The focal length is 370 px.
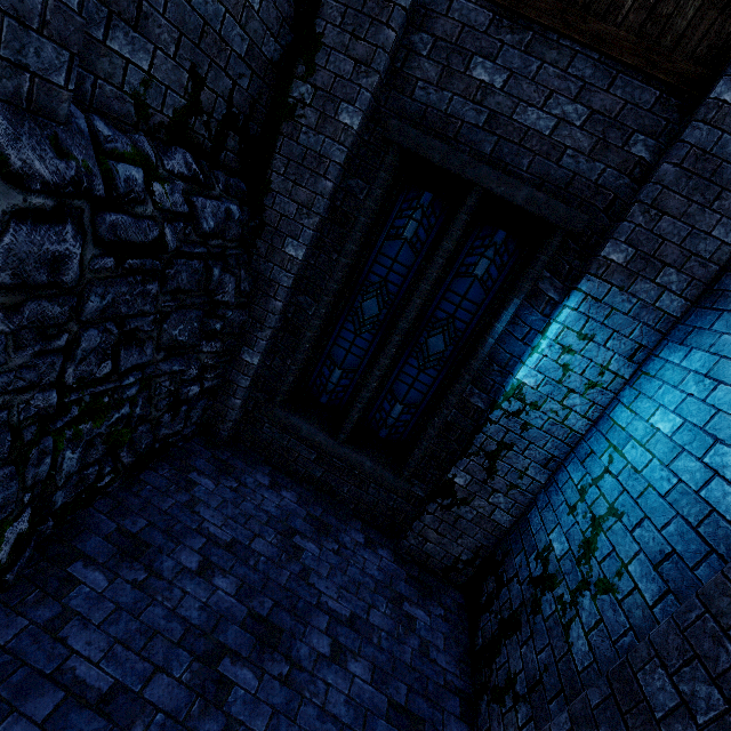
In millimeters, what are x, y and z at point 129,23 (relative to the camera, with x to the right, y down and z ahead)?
(-1588, -2303, 2461)

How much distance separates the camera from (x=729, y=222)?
3365 millimetres

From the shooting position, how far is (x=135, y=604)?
3055 millimetres

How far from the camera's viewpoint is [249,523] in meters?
4.28

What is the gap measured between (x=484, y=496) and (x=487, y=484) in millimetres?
161

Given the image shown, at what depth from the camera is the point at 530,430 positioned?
420cm

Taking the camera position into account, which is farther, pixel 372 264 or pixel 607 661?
pixel 372 264

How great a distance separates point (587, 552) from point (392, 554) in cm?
245

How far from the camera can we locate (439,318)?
476 cm

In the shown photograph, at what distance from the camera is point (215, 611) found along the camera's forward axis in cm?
329

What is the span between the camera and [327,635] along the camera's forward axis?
11.7ft

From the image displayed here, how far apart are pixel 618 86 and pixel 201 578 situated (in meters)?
6.20

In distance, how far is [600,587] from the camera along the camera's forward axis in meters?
2.96

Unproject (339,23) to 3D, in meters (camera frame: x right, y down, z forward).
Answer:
(-0.26, -3.42, 3.66)

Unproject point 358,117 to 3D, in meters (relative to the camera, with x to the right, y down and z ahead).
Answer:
(-0.08, -2.61, 3.84)

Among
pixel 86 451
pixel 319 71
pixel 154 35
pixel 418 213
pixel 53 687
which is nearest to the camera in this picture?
pixel 53 687

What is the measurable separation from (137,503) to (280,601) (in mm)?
1807

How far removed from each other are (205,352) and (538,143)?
4337 mm

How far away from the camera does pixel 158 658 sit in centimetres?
282

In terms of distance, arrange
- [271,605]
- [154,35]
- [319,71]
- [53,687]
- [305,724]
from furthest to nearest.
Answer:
1. [319,71]
2. [271,605]
3. [305,724]
4. [154,35]
5. [53,687]

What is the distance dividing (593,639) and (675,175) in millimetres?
4036

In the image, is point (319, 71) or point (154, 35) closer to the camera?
point (154, 35)

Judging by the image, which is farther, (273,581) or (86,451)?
(273,581)
